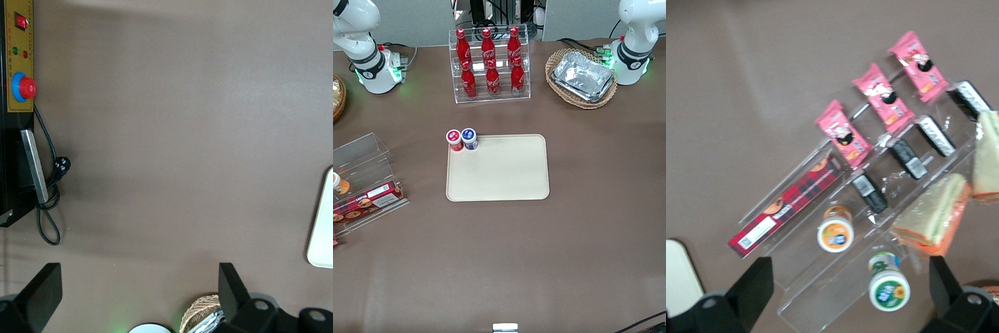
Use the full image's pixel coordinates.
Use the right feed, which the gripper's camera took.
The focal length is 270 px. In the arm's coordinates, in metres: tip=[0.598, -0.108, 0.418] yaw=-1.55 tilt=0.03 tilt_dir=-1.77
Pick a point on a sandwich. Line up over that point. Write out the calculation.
Sandwich: pixel (933, 212)
Going straight down, the gripper lands at: (859, 176)
Error right in the picture ≈ 0.102 m
Error up in the picture ≈ -0.040 m
Picture right, in the arm's axes = (cos(yaw), sin(yaw)) = (cos(-1.55), sin(-1.55)) = (0.021, -1.000)
Picture up, in the arm's axes = (-sin(yaw), cos(yaw)) = (1.000, 0.021)
Move = error right · picture right + error up · picture up = 0.102 · (0.021, -1.000) + (-0.040) · (1.000, 0.021) = (-0.038, -0.103) m
Target = tip + move = (0.598, -0.108) + (-0.038, -0.103) = (0.560, -0.211) m
Length of the move = √((-0.038)² + (-0.103)²) = 0.110 m
Lined up before the move (within 0.02 m)? 0.110 ≥ 0.02, so no
